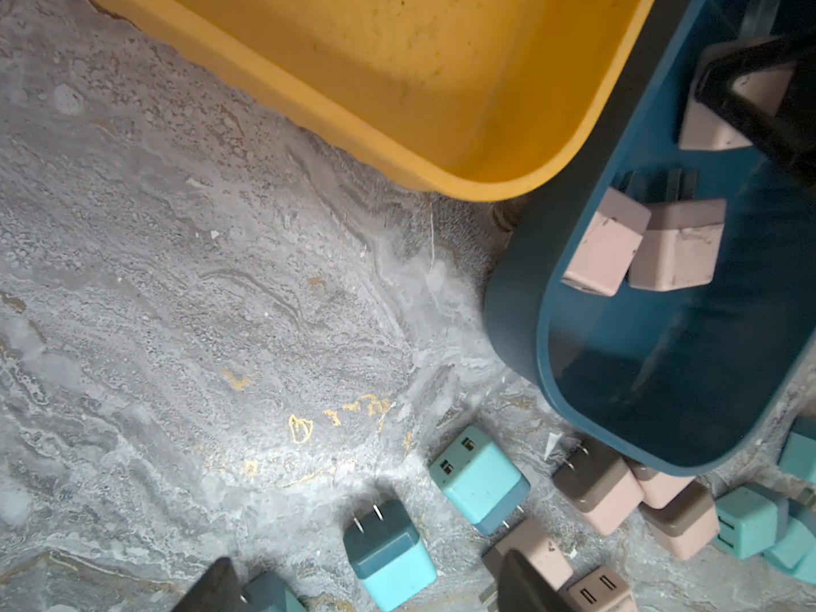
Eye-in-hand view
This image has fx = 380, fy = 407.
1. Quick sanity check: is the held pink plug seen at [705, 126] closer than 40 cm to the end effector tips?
Yes.
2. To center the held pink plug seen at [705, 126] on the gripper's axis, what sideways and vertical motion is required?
17.9 cm to the right, 9.5 cm up.
